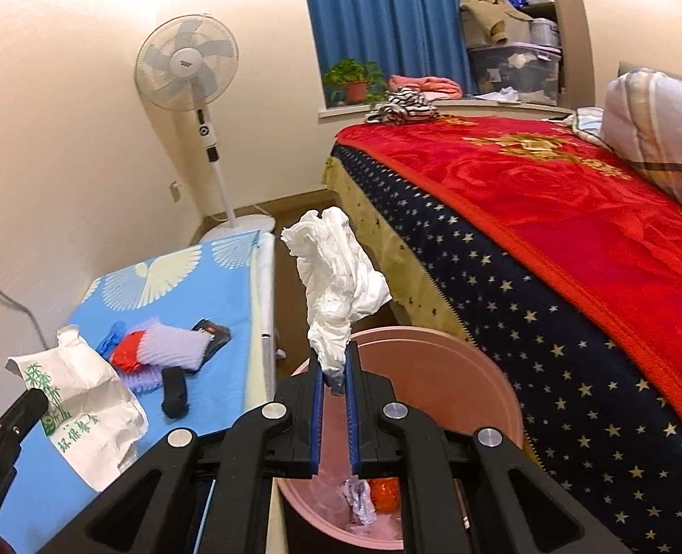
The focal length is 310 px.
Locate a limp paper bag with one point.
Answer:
(80, 400)

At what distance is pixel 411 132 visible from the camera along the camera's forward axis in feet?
2.348

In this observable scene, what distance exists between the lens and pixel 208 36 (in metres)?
0.849

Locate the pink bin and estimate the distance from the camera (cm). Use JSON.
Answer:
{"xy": [483, 375], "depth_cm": 30.0}

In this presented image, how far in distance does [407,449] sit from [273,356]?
1.047 ft

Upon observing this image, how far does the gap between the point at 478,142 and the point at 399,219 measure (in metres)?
0.302

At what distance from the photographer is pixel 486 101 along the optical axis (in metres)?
1.494

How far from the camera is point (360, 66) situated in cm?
149.4

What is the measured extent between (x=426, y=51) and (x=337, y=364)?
2.488 m

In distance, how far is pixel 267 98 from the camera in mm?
1317

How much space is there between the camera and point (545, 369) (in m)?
0.205

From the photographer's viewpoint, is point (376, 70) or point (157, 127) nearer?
point (157, 127)

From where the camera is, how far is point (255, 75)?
4.048ft

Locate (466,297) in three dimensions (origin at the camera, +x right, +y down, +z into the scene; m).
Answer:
(0.141, 0.022, 0.322)

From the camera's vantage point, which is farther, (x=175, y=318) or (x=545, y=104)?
(x=545, y=104)

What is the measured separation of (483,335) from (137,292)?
1.983 feet

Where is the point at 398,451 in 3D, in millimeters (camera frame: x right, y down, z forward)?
(15, 44, 68)

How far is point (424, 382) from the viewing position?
1.216 ft

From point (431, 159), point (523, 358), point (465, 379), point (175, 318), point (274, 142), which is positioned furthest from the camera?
point (274, 142)
